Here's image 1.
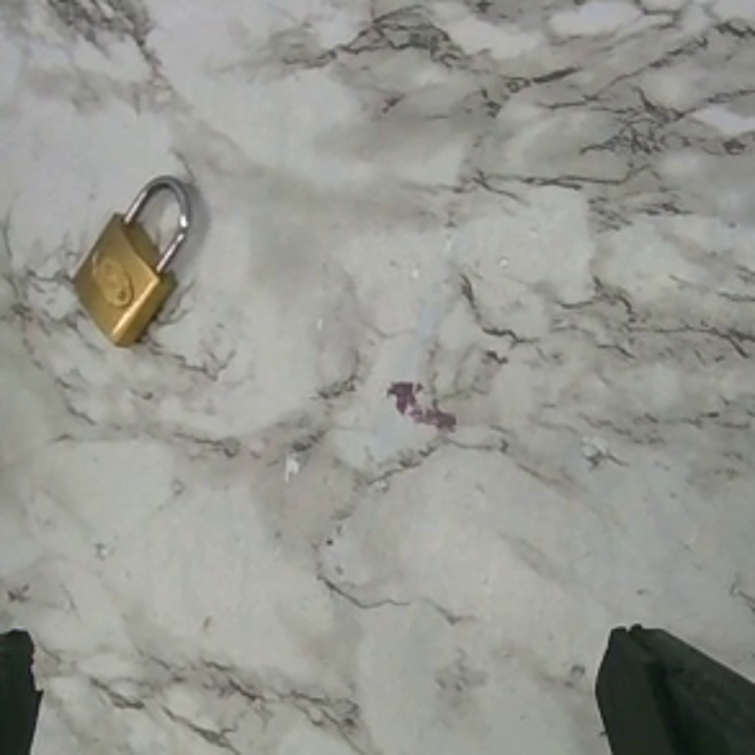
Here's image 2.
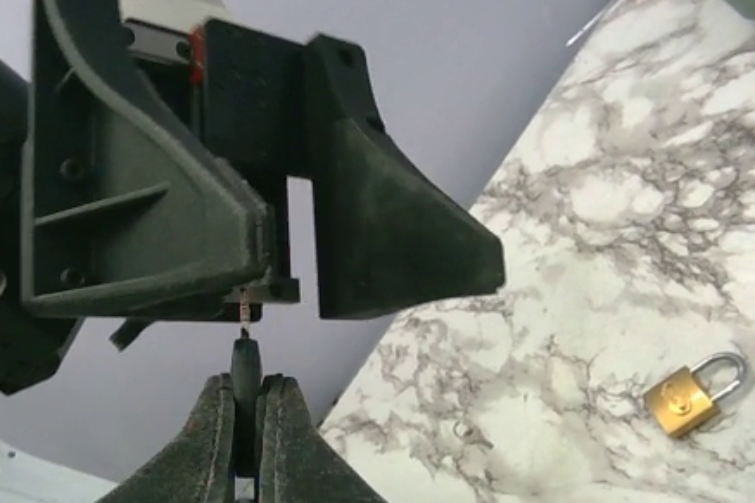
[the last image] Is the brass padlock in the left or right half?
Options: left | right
right
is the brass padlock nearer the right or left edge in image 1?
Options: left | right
left
